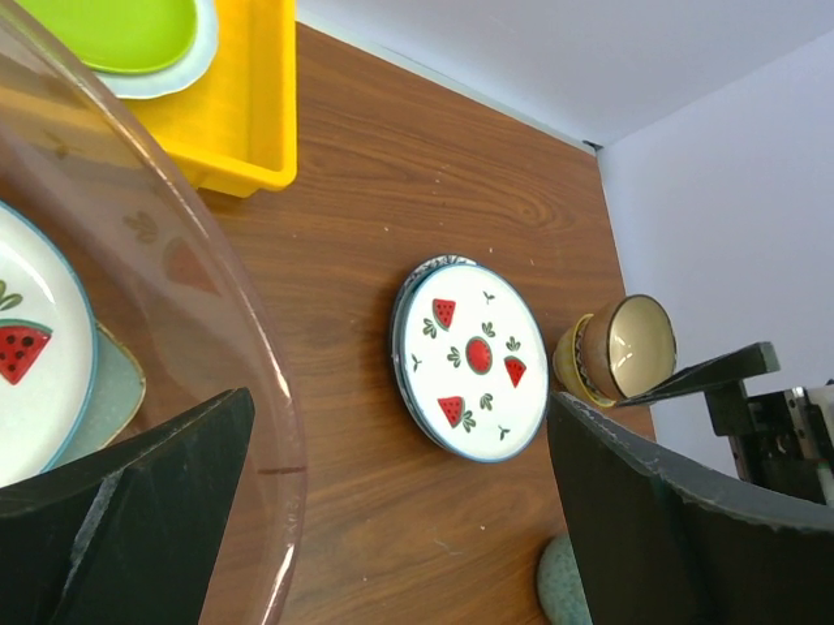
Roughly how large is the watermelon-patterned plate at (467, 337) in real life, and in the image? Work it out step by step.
Actual size ≈ 20.3 cm
Edges: (452, 265), (491, 461)
Size in pixels = sqrt((491 - 452)^2 + (461 - 265)^2) = 200 px
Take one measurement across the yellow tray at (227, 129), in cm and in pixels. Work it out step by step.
Actual size ≈ 11.2 cm
Edges: (154, 98), (295, 98)
Size in pixels = 295 - 154 = 141 px
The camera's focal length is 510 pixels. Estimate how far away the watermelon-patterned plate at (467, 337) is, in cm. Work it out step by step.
Depth = focal length * actual size / size in pixels = 510 * 20.3 / 200 = 51.8 cm
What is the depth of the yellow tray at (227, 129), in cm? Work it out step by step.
Depth = focal length * actual size / size in pixels = 510 * 11.2 / 141 = 40.5 cm
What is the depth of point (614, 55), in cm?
70.9
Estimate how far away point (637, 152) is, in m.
0.93
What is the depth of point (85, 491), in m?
0.07
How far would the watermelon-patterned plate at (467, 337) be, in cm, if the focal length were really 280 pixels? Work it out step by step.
Depth = focal length * actual size / size in pixels = 280 * 20.3 / 200 = 28.4 cm
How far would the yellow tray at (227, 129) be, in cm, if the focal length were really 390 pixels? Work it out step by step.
Depth = focal length * actual size / size in pixels = 390 * 11.2 / 141 = 31.0 cm
